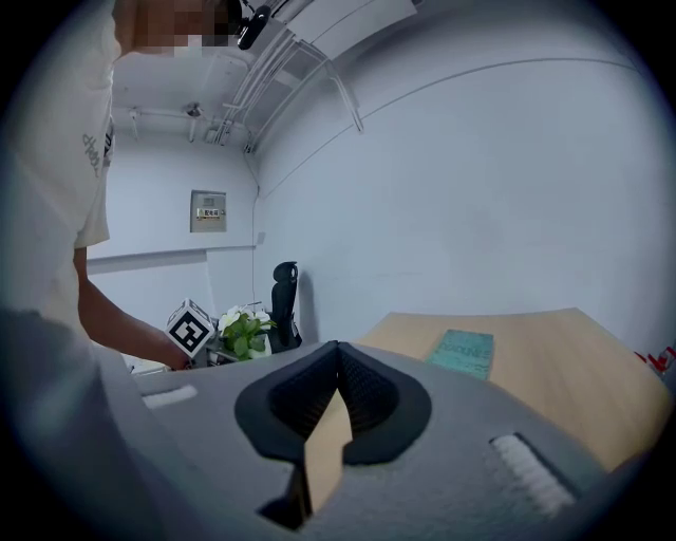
Query: checking depth order, the point at [216, 162] or the point at [437, 133] nearer the camera?
Result: The point at [437, 133]
Query: Please report the distance between the lens and the point at [283, 179].
Result: 1.56 meters
Query: From the camera, how far is the point at [214, 312]?
Result: 1.60 meters
Query: Could you tell me how far apart the point at [299, 322] and the point at [283, 126] really are?
Result: 2.27 meters
